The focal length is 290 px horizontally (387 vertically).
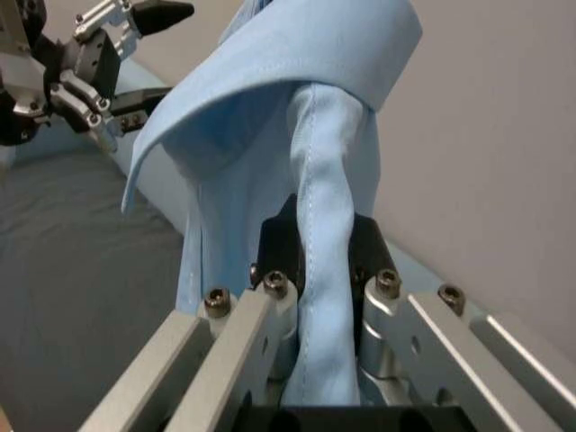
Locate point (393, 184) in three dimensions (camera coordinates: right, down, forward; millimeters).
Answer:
(256, -59, 687)

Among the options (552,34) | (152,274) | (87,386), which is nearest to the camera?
(552,34)

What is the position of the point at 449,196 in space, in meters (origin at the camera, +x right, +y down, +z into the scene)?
(0.348, -0.032, 0.613)

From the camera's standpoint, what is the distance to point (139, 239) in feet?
3.775

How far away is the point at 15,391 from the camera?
74.1cm

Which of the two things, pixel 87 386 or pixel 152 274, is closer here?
pixel 87 386

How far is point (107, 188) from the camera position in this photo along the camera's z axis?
131.6cm

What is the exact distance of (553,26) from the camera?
0.450 meters

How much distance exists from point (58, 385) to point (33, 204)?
68.9 centimetres

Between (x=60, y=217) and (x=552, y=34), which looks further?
(x=60, y=217)

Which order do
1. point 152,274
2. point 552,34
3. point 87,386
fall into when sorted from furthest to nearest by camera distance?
point 152,274, point 87,386, point 552,34

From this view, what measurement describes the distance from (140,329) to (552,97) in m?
1.074

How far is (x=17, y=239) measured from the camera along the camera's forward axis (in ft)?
3.437

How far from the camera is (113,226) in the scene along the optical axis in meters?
1.176

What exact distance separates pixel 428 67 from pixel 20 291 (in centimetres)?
125.1

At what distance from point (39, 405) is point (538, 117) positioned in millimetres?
1185

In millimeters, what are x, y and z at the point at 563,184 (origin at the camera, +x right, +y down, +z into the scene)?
(475, -41, 491)

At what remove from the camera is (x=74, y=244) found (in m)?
1.085

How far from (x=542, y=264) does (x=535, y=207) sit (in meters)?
0.087

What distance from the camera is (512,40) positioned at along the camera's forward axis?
0.482m

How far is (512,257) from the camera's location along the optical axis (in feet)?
1.872

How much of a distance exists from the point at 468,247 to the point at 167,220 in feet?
3.604

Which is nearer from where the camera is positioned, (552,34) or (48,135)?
(552,34)
